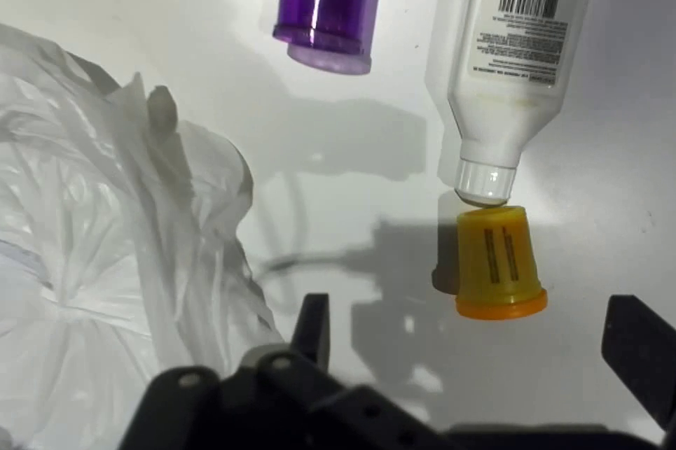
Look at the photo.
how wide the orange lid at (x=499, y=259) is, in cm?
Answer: 4
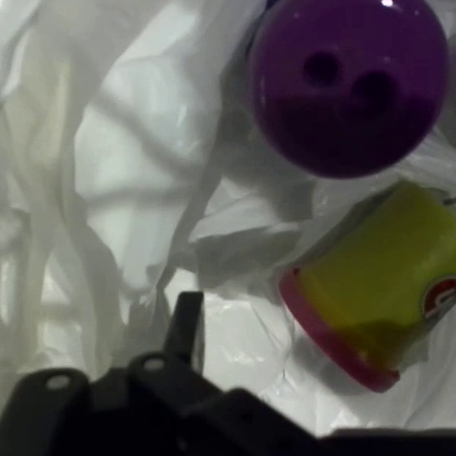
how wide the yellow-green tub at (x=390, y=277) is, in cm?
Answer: 4
